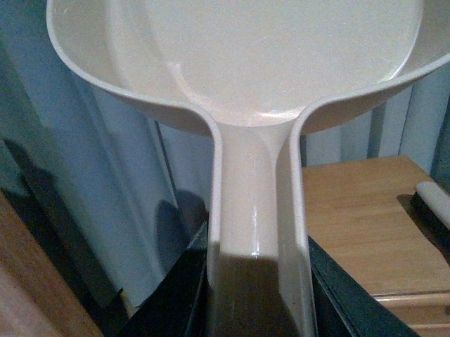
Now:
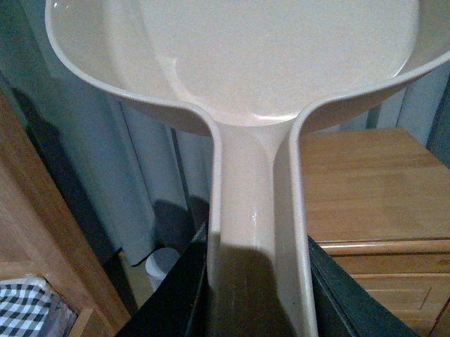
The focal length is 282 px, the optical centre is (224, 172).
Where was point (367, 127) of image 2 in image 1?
[368, 156]
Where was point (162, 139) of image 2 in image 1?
[159, 180]
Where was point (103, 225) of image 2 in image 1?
[102, 266]
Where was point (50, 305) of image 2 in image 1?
out of view
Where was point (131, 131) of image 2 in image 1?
[127, 174]
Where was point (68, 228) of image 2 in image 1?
[61, 298]
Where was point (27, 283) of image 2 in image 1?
out of view
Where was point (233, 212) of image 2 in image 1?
moved
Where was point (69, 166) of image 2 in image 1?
[65, 210]
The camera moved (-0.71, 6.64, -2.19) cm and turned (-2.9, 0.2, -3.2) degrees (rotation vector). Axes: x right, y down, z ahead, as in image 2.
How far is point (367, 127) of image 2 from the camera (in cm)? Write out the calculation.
Same point in image 1: (368, 156)
Lens distortion: small
With the camera's turn undone = (368, 156) rotated by (2.9, -0.2, 3.2) degrees = (368, 150)
Shift in y = 150 - 127 = 23 px
Pixels from centre = 150 - 172 = -22 px
Depth = (focal length × move down - pixels from centre × move ahead) / shift = (282 × 6.64 - (-22) × (-2.19)) / 23 = (1872.48 - 48.18) / 23 = 1824.3 / 23 = 79.3 cm
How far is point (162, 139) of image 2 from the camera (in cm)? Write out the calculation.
Same point in image 1: (159, 180)
Lens distortion: small
With the camera's turn undone = (159, 180) rotated by (2.9, -0.2, 3.2) degrees = (158, 162)
Shift in y = 162 - 139 = 23 px
Pixels from centre = 162 - 172 = -10 px
Depth = (focal length × move down - pixels from centre × move ahead) / shift = (282 × 6.64 - (-10) × (-2.19)) / 23 = (1872.48 - 21.9) / 23 = 1850.58 / 23 = 80.5 cm
